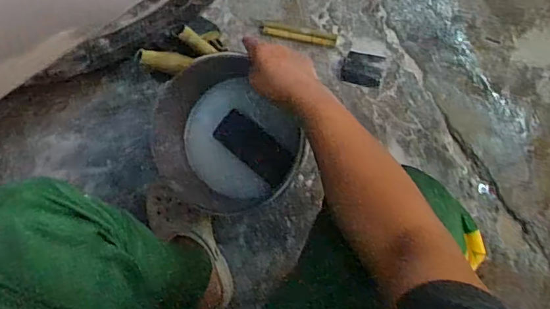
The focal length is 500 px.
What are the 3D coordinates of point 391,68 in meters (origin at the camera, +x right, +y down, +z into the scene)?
(0.207, -0.152, 0.889)

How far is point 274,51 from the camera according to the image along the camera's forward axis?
668mm

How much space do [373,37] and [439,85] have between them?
14.6cm

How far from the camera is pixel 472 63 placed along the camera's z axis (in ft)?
2.848

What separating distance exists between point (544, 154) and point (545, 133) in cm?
3.5

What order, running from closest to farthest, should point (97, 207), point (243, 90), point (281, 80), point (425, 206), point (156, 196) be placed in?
point (425, 206), point (97, 207), point (281, 80), point (243, 90), point (156, 196)

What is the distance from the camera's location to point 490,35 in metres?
0.852

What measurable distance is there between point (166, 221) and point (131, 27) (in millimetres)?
359

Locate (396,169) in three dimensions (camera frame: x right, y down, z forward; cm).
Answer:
(13.1, 1.6, 54.0)

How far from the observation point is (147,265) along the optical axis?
24.70 inches

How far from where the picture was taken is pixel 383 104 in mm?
891

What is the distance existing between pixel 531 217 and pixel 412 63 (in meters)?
0.332

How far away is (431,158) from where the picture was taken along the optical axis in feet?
2.909

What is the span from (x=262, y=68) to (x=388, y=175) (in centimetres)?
23.3

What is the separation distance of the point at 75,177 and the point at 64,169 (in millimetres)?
28

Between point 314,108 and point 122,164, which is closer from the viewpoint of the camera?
point 314,108

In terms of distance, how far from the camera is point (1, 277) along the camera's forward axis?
48.8 centimetres

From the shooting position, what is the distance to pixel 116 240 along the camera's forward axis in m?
0.574

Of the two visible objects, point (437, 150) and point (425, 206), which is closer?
point (425, 206)

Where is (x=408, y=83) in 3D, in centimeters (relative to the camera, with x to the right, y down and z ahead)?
(23.6, -12.5, 88.6)

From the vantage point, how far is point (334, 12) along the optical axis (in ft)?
3.015

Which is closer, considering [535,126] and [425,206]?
[425,206]

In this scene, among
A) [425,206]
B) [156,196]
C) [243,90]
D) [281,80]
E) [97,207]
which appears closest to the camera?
[425,206]
